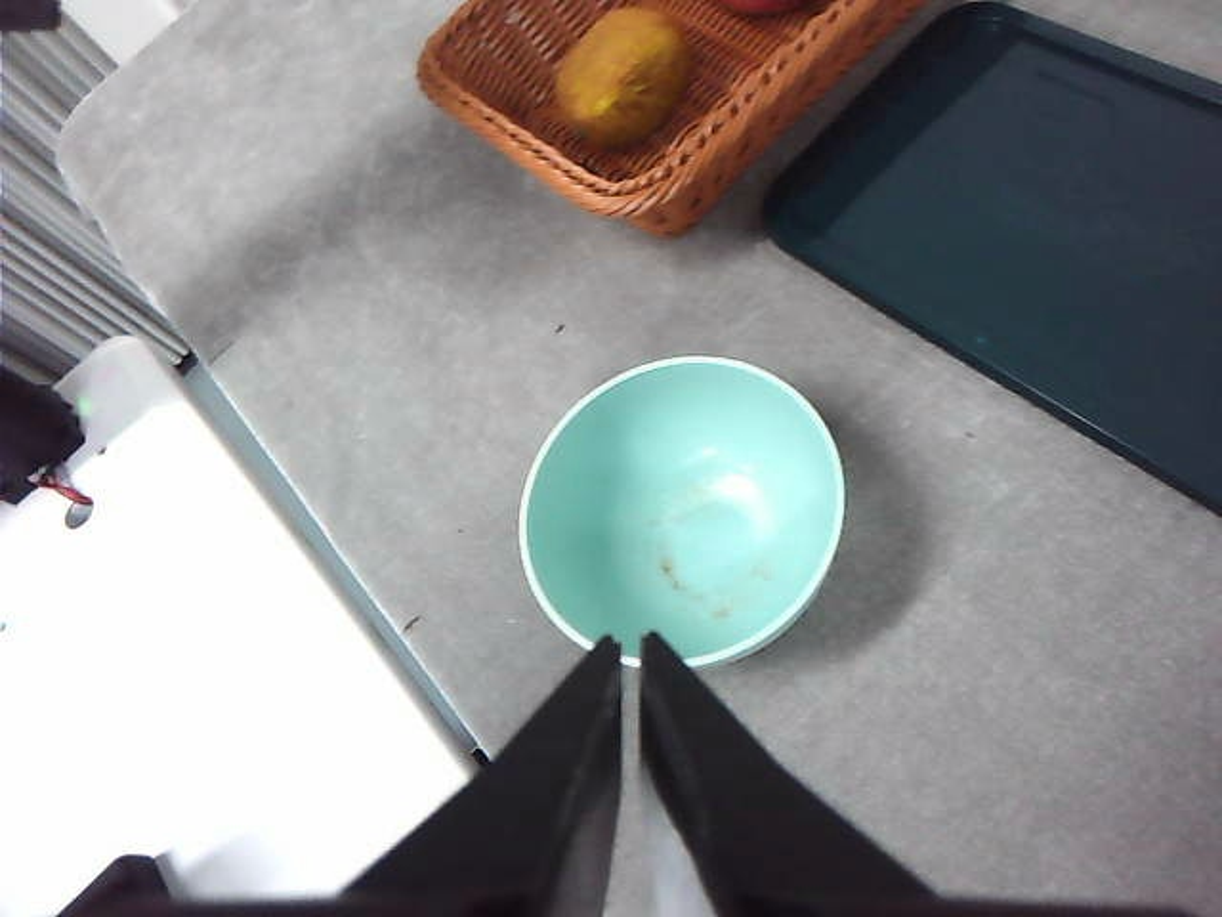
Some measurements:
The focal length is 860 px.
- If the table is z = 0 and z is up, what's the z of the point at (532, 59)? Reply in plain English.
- Its height is 1.0 inches.
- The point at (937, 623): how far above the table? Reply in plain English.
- Its height is 0.0 inches.
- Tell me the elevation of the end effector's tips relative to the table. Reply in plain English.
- I'd estimate 8.3 inches.
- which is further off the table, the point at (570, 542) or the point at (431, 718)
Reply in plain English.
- The point at (570, 542) is higher.
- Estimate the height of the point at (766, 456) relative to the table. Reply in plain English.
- It's 0.7 inches up.
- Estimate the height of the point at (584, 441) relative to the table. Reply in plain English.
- Its height is 1.5 inches.
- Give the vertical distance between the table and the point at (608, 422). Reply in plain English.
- Its height is 1.5 inches.
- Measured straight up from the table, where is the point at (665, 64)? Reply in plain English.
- Its height is 1.6 inches.
